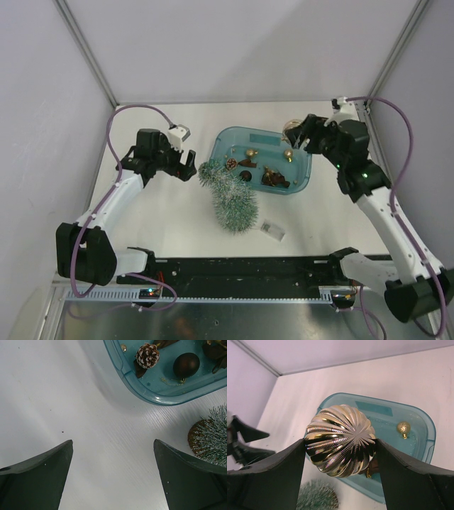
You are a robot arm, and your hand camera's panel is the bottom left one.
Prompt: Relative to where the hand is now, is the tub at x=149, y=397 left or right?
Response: right

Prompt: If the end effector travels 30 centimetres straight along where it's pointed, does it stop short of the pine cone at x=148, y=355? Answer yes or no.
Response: no

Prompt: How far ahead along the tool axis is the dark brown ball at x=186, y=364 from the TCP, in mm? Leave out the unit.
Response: 173

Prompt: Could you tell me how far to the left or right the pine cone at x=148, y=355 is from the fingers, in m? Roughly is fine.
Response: right 0.07

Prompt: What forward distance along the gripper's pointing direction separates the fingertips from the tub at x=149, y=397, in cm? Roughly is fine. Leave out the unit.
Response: 9

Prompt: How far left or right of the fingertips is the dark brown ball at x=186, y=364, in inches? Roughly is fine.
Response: right 5

